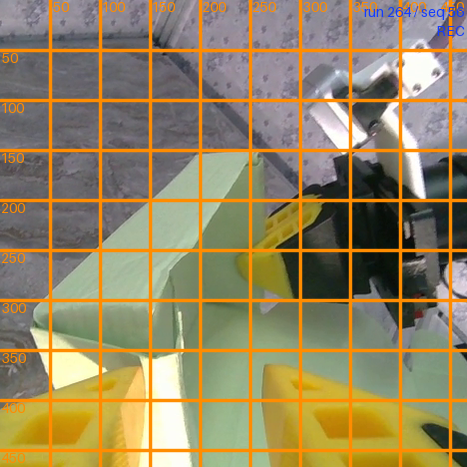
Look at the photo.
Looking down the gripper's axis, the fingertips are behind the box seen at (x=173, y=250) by 35 mm.
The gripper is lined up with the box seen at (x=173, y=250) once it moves 9 mm to the left and 19 mm up.
